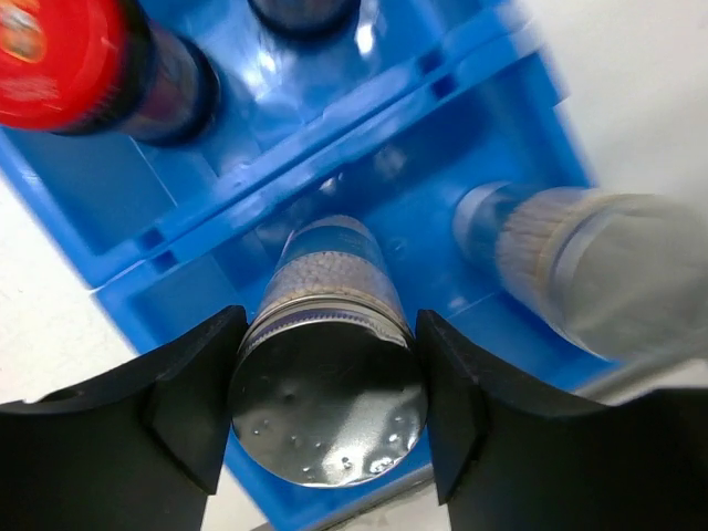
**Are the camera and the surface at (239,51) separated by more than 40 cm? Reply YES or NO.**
NO

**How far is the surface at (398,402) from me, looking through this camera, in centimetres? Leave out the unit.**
11

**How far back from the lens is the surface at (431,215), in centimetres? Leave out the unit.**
29

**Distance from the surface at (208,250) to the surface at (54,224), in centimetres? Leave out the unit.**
7

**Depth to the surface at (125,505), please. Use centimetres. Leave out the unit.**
7

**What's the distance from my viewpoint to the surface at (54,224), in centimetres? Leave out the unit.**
18

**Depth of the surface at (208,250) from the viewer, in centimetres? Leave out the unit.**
18

